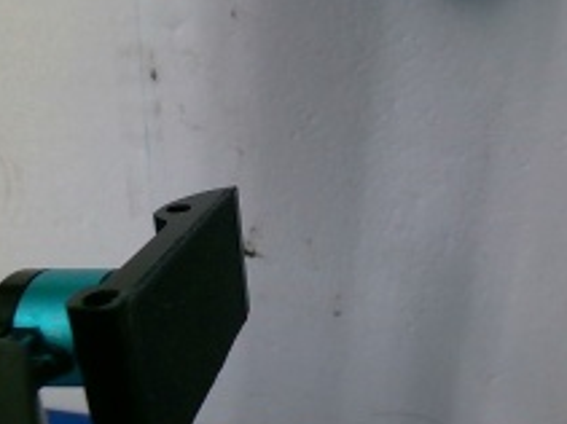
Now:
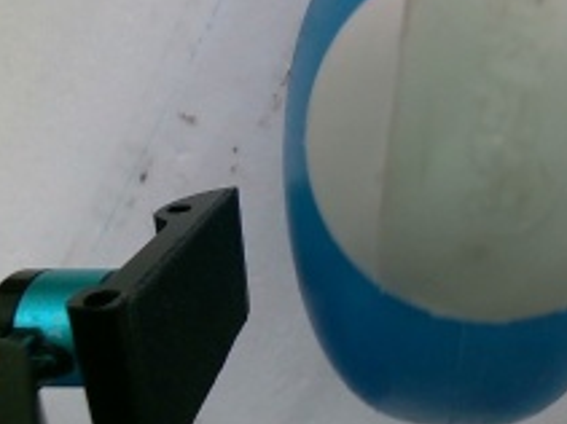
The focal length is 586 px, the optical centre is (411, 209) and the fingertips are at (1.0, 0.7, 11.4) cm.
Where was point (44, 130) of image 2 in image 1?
[39, 81]
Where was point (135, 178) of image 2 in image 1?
[147, 80]
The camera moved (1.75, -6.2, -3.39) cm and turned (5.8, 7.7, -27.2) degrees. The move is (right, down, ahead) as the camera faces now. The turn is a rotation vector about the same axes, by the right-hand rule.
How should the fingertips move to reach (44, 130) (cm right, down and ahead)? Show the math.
In image 1: (39, 81)
Lens distortion: small
Corrected for the turn = (39, 81) rotated by (-5.8, -7.7, 27.2) degrees = (31, -51)
Shift in y = -51 - 130 = -181 px
Pixels from centre = -51 - 209 = -260 px
Depth = (focal length * move down - pixels from centre * move ahead) / shift = (586 * (-6.2) - (-260) * (-3.39)) / (-181) = (-3633.2 - 881.4) / (-181) = -4514.6 / (-181) = 24.9 cm
Right of the camera ≈ -15.8 cm
Down from the camera ≈ -3.4 cm
Offset = (right, down, depth) - fingertips = (-15.8, -3.4, 24.9) - (1.0, 0.7, 11.4) = (-16.8, -4.1, 13.5) cm
Would closing now pinch that exact spot? no
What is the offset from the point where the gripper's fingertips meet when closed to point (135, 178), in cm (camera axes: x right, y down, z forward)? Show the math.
In image 1: (147, 80)
Lens distortion: small
Corrected for the turn = (147, 80) rotated by (-5.8, -7.7, 27.2) degrees = (138, 5)
Shift in y = 5 - 178 = -173 px
Pixels from centre = 5 - 209 = -204 px
Depth = (focal length * move down - pixels from centre * move ahead) / shift = (586 * (-6.2) - (-204) * (-3.39)) / (-173) = (-3633.2 - 691.56) / (-173) = -4324.76 / (-173) = 25.0 cm
Right of the camera = (x - centre x) * depth / focal length = (135 - 411) * 25.0 / 586 = -11.8 cm
Down from the camera = (y - centre y) * depth / focal length = (178 - 209) * 25.0 / 586 = -1.3 cm
Offset = (right, down, depth) - fingertips = (-11.8, -1.3, 25.0) - (1.0, 0.7, 11.4) = (-12.8, -2.0, 13.6) cm
Would closing now pinch that exact spot? no
